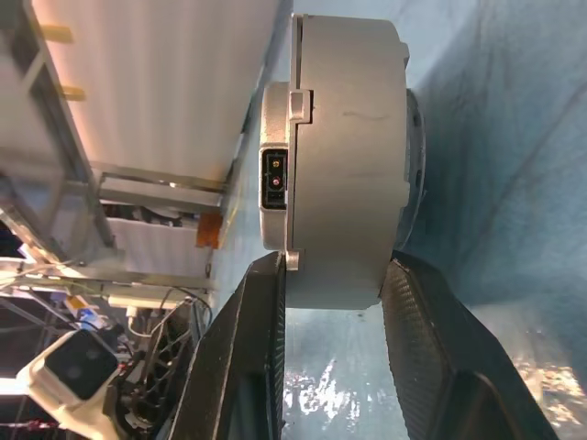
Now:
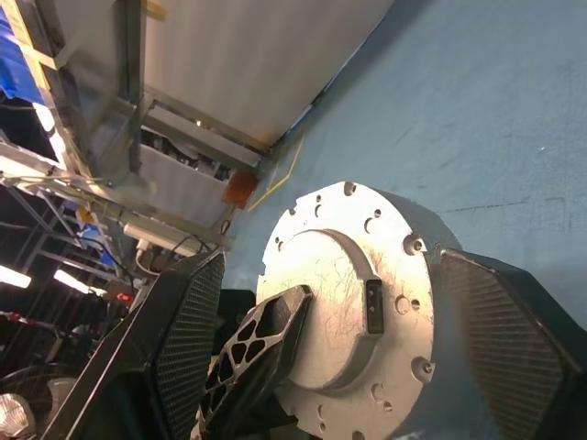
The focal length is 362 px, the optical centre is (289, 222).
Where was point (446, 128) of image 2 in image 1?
hidden
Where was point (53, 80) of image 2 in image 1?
out of view
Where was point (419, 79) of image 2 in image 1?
hidden
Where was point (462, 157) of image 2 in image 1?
hidden
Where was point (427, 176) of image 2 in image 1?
hidden
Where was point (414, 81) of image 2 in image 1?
hidden
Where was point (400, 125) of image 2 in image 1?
hidden
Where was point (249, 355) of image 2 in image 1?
moved
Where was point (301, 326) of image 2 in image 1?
moved
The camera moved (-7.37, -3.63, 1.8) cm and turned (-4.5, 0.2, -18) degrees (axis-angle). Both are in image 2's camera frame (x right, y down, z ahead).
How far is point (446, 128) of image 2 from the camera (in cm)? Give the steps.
Match in image 1: hidden, so can't triangulate
Depth by eye ≈ 28.2 cm
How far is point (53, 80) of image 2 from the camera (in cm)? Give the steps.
Match in image 1: out of view, so can't triangulate
Depth by eye ≈ 45.2 cm
